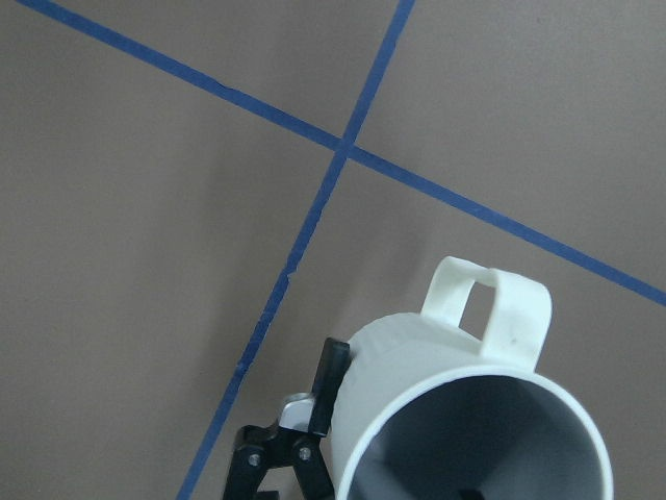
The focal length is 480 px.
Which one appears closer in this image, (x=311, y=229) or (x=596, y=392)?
(x=311, y=229)

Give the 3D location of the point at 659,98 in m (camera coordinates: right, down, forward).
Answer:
(0.237, -0.112, 0.350)

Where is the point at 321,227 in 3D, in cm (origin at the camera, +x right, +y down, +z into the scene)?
(-0.9, -1.9, 35.7)

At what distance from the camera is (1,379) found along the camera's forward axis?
0.368 m

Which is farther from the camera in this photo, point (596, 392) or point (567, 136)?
point (596, 392)

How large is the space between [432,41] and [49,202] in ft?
0.970

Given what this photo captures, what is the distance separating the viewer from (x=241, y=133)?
345 millimetres

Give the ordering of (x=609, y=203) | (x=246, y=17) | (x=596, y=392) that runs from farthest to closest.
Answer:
(x=596, y=392) → (x=609, y=203) → (x=246, y=17)

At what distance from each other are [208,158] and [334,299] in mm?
138

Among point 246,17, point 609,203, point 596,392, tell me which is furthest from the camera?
point 596,392

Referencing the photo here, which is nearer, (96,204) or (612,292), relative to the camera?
(96,204)

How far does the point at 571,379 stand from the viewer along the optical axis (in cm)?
38.5

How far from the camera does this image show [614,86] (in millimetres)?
348

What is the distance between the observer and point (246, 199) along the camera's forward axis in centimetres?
35.2

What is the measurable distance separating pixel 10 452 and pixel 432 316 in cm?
35.5

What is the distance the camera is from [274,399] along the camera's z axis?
0.378m

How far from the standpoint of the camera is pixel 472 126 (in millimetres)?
349

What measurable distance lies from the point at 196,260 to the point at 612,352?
330 millimetres

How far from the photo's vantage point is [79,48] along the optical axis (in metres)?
0.332

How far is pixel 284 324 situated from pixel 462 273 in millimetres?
170

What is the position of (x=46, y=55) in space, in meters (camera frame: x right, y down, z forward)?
(-0.198, -0.136, 0.332)

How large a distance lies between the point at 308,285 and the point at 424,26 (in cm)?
20.2

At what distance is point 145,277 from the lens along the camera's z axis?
35.9 cm
